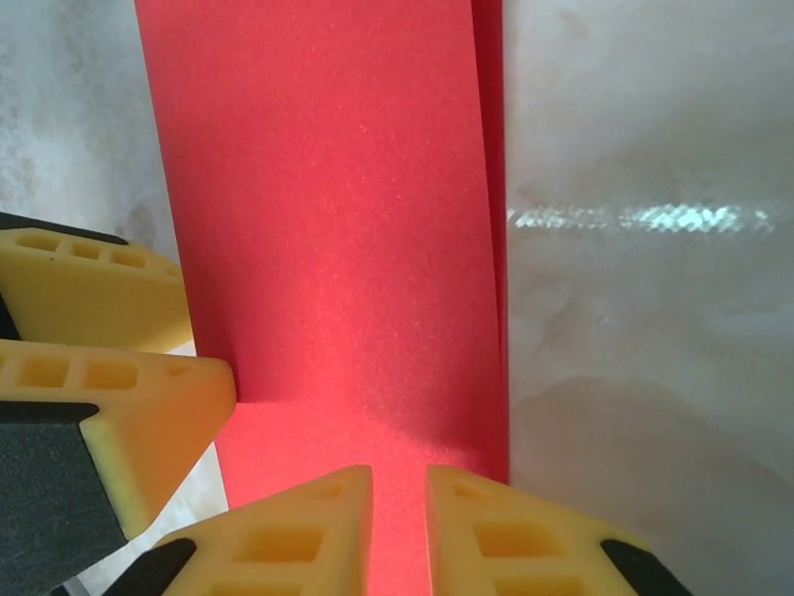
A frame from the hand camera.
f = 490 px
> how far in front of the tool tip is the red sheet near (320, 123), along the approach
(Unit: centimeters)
Roughly 3.8 centimeters
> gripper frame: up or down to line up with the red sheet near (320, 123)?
Up
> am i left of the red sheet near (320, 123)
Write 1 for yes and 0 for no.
0
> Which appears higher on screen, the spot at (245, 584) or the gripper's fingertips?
The gripper's fingertips
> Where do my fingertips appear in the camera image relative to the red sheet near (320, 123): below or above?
Below
